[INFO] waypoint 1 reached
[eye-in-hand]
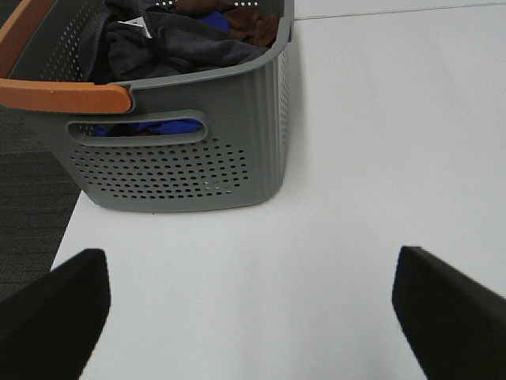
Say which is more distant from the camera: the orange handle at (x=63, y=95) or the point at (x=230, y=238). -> The point at (x=230, y=238)
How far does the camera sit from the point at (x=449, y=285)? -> 9.3cm
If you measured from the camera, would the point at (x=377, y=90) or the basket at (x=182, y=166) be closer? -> The basket at (x=182, y=166)
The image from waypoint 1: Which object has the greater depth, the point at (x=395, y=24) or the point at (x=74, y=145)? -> The point at (x=395, y=24)
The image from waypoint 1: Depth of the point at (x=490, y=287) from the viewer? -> 35.7cm
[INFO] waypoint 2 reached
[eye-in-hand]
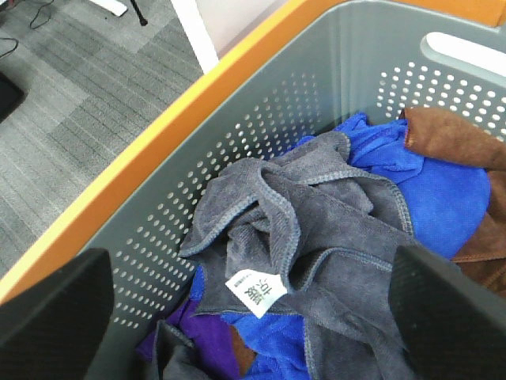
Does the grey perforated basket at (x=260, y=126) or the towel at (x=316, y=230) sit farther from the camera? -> The grey perforated basket
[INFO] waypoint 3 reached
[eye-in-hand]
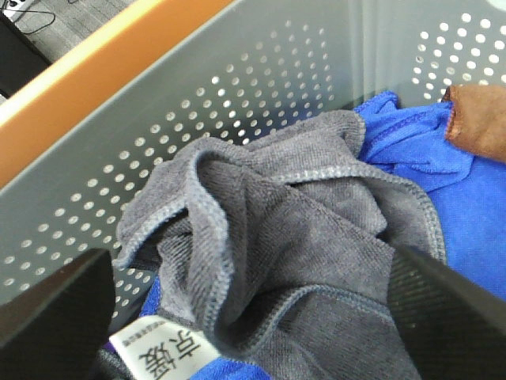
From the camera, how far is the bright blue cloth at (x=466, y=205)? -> 21.2cm
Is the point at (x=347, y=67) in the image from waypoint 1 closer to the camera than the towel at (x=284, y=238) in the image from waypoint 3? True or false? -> False
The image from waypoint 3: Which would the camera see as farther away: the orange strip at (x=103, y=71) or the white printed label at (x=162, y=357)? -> The orange strip
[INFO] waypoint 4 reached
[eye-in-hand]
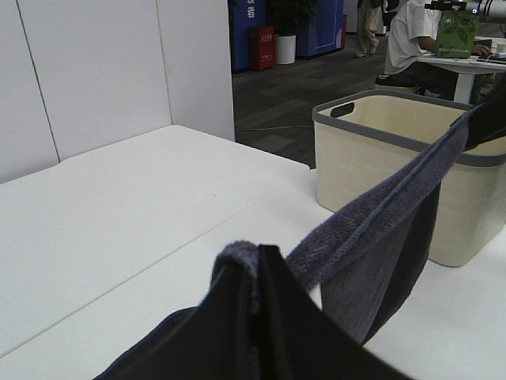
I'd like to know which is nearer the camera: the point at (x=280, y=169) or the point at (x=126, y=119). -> The point at (x=280, y=169)
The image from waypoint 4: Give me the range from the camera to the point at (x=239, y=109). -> 416.7cm
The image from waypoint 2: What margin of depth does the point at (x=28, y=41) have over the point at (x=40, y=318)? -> 180.6cm
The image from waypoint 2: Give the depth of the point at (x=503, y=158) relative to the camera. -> 31.1cm
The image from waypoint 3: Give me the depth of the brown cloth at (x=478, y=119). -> 21.8cm
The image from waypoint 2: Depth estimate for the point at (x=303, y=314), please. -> 27.7cm
